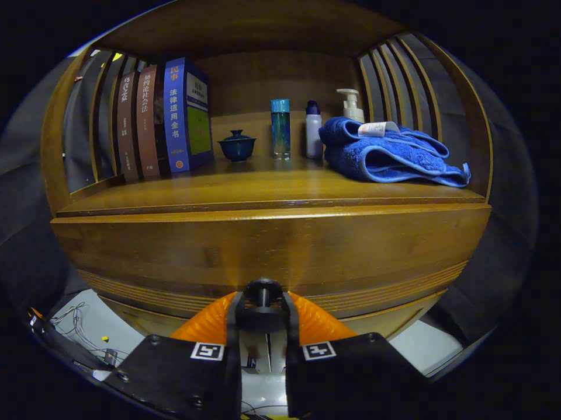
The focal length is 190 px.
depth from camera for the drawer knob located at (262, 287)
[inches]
4.9 inches
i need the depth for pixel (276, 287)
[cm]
12.6 centimetres
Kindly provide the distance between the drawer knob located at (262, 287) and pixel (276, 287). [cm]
1.0 centimetres
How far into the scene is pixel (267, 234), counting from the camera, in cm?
11.3 centimetres
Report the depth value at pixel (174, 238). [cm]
11.2 centimetres
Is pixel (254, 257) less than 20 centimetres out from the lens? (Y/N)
Y
